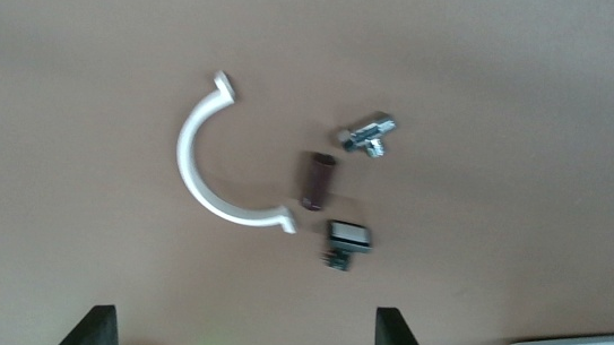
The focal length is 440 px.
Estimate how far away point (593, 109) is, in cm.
45.9
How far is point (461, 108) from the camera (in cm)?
46.7
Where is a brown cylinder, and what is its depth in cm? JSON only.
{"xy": [323, 163], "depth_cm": 47.9}
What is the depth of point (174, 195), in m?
0.532
